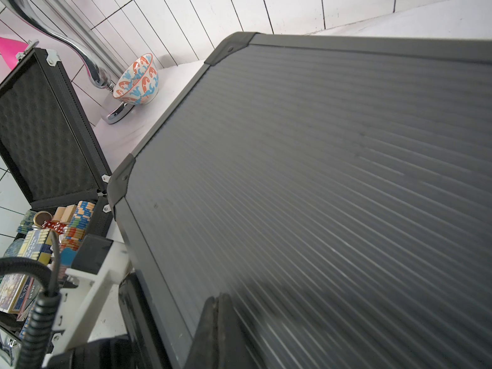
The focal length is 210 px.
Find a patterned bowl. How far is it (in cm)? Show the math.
Location: (138, 82)
Endpoints: (127, 103), (154, 61)
Size in pixels = √((154 − 127)² + (103 − 61)²) = 50 px
Actual size ≈ 11.0 cm
Depth = focal length × actual size ÷ size in pixels = 210 × 11.0 ÷ 50 = 46.2 cm
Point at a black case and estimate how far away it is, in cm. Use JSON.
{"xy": [45, 130], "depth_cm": 37.7}
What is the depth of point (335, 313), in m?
0.09
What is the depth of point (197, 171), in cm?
15.7
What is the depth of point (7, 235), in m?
0.54
